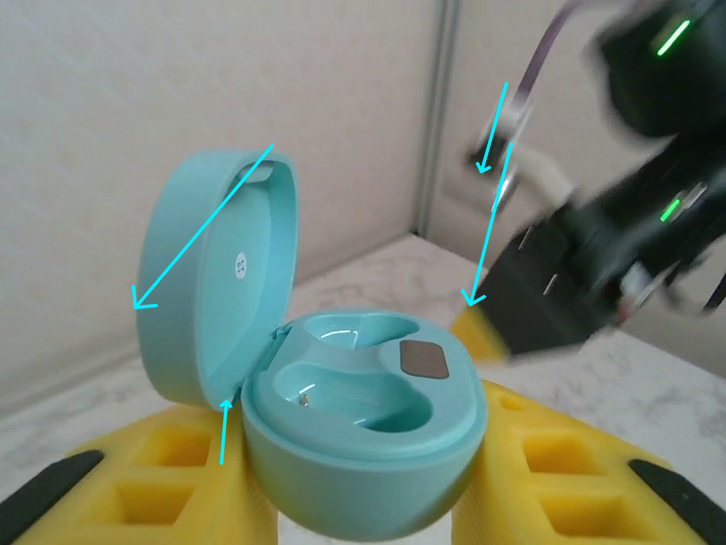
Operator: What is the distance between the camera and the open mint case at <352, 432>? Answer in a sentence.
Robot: It's about 0.059 meters away.
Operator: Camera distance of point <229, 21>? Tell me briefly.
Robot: Depth: 0.515 meters.
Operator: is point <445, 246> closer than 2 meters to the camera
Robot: yes
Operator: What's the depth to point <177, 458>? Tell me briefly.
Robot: Depth: 0.069 meters.
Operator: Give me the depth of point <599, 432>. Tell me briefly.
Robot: 0.068 meters from the camera.
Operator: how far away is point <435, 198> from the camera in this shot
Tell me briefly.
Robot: 0.952 meters or so.
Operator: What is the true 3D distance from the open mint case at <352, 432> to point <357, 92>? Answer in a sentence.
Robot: The distance is about 0.723 meters.
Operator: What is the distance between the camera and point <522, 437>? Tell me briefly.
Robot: Approximately 0.066 meters.
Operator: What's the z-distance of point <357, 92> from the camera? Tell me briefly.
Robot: 0.712 meters or so.
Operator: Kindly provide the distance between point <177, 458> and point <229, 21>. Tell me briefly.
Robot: Just about 0.565 meters.
